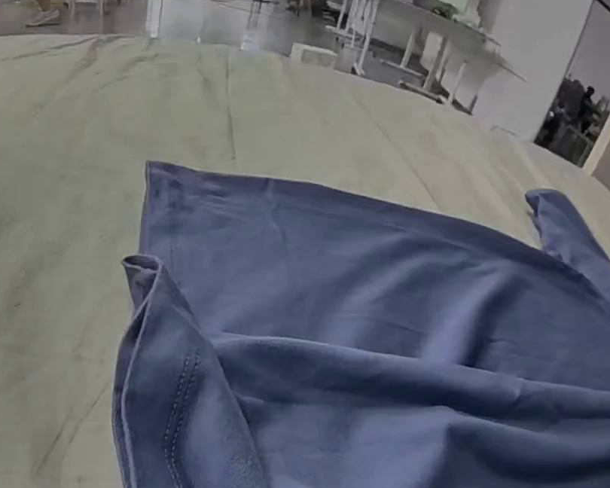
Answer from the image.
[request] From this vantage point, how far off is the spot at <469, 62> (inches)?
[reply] about 140.7in
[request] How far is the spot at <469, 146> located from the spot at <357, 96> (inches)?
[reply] about 8.3in
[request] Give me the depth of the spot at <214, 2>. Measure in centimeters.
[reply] about 539.8cm
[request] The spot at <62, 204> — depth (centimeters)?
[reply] about 27.8cm
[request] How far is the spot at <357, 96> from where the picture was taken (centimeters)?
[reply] about 76.4cm
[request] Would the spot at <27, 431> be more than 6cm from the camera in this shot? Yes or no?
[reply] yes
